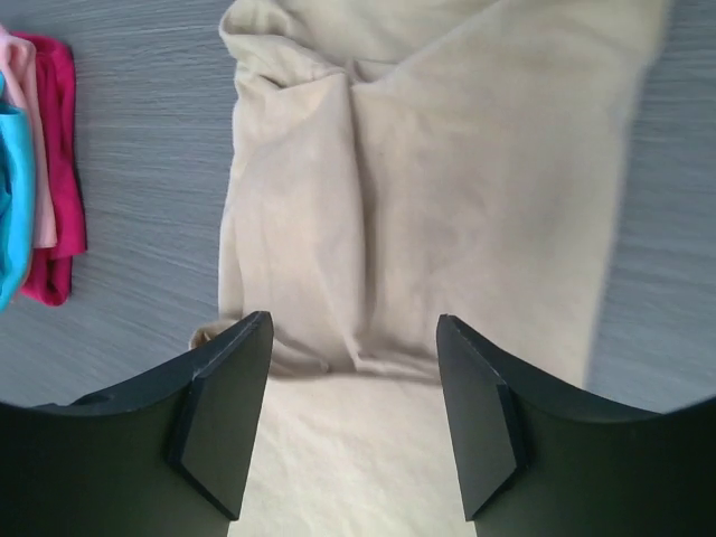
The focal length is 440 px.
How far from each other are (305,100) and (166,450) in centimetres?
23.6

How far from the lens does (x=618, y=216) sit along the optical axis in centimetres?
19.5

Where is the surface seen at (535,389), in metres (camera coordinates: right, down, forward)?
(0.032, 0.022, 0.080)

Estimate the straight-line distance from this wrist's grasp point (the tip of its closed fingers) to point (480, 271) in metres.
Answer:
0.103

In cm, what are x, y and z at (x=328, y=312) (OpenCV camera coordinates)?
(-2.0, 2.8, 27.8)

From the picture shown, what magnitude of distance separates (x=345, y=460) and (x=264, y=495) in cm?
8.1

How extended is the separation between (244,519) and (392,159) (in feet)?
0.923

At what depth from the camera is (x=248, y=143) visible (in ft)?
0.958

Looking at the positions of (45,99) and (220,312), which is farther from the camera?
(45,99)

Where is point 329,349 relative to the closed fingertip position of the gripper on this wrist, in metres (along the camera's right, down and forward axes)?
(-0.017, 0.034, 0.132)

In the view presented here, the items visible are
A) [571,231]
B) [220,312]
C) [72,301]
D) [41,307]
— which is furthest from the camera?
[41,307]

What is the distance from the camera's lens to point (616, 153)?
19.2 centimetres

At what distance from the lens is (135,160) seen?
35.2 cm

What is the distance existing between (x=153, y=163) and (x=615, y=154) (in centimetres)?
31.5

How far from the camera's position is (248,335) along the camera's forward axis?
4.67 inches

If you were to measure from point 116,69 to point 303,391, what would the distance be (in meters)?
0.297

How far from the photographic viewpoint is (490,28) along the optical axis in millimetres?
210

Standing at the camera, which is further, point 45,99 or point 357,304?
point 45,99

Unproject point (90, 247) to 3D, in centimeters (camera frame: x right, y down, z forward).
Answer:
(-24.8, -1.9, 40.0)

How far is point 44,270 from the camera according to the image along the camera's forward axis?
0.404 meters

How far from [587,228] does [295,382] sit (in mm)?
202

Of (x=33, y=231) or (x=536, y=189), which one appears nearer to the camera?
(x=536, y=189)

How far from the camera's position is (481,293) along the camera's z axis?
22.8 centimetres

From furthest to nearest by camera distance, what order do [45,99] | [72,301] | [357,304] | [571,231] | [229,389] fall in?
1. [72,301]
2. [45,99]
3. [357,304]
4. [571,231]
5. [229,389]

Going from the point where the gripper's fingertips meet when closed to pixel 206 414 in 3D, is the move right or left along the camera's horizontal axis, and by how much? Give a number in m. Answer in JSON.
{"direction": "left", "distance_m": 0.028}

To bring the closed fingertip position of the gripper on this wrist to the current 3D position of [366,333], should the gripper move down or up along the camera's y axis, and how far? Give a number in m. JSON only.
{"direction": "down", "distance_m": 0.022}

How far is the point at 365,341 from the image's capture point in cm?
26.7
